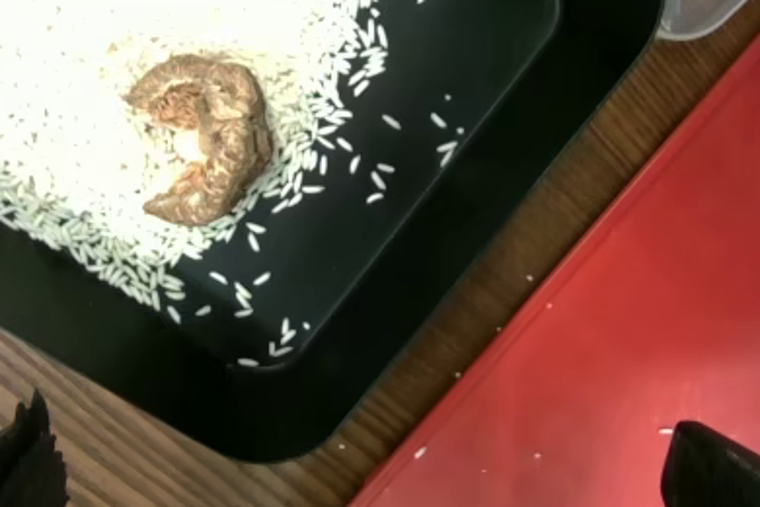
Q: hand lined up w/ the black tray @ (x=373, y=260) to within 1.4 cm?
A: nope
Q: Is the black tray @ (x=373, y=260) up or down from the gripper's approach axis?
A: down
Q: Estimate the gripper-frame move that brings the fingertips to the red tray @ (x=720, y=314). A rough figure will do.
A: right 14 cm, down 7 cm, forward 14 cm
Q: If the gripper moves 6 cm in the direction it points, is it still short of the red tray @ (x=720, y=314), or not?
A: yep
